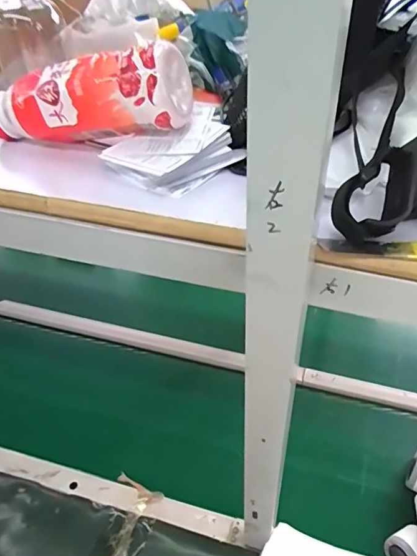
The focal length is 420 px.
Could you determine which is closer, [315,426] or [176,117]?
[176,117]

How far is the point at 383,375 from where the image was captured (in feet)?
3.204

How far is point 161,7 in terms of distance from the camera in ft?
2.322

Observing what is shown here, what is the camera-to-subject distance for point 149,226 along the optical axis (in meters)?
0.336

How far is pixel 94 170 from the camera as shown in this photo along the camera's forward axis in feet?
1.350

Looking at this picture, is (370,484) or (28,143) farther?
(370,484)

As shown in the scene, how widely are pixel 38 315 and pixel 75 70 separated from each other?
780 mm

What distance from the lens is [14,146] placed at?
454 mm

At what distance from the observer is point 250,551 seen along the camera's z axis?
58.5 centimetres

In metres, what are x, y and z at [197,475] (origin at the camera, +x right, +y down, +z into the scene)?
(-0.019, 0.363, 0.734)

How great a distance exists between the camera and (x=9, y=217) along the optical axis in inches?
14.91

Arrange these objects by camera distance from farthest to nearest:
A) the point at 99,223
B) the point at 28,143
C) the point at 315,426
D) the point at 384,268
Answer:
the point at 315,426
the point at 28,143
the point at 99,223
the point at 384,268

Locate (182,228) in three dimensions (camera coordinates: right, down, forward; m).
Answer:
(-0.018, -0.035, 0.324)

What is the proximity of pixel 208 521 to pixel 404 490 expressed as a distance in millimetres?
336

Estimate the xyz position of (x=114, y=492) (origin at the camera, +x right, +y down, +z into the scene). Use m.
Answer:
(-0.159, 0.368, 0.698)

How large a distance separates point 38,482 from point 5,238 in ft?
1.700

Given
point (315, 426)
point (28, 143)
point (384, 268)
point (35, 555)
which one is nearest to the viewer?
point (384, 268)

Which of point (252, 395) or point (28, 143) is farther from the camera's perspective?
point (28, 143)

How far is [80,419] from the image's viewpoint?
0.876 meters

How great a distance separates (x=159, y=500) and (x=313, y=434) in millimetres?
299

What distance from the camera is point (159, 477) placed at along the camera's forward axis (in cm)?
75.6

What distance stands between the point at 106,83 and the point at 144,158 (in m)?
0.066

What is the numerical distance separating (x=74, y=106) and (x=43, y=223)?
10.4 cm
